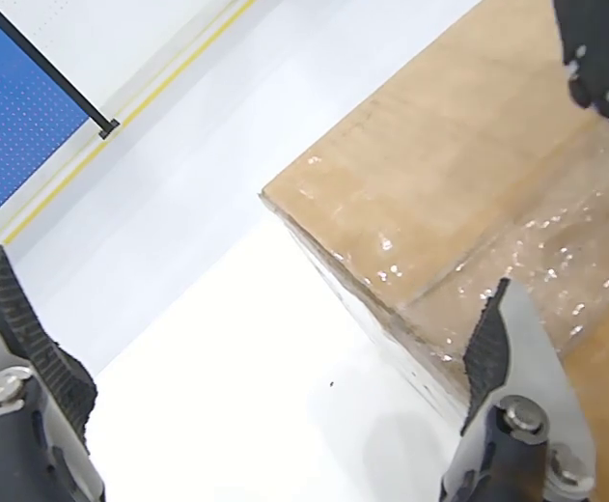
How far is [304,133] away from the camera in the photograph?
170.1 centimetres

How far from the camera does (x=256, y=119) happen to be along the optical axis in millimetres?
1930

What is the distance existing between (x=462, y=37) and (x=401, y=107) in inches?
1.81

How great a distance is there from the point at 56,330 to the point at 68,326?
2.58 inches

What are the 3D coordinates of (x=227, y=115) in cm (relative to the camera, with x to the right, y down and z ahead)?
(-34.7, -61.0, 207.6)

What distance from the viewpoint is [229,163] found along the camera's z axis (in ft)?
5.98

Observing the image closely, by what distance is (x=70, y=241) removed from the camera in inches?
82.37

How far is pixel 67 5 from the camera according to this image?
90.24 inches

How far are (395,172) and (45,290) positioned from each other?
2118 millimetres

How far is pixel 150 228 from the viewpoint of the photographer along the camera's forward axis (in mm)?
1821

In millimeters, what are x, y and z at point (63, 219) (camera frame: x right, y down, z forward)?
(-1245, -165, 2279)

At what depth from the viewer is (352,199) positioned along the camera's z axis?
18.0 cm

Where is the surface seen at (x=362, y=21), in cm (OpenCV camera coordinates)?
(24.4, -97.0, 200.2)

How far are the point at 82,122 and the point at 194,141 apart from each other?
3.141 ft

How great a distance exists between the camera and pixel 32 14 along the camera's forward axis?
2.22 meters

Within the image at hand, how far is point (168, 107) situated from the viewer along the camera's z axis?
8.063 feet
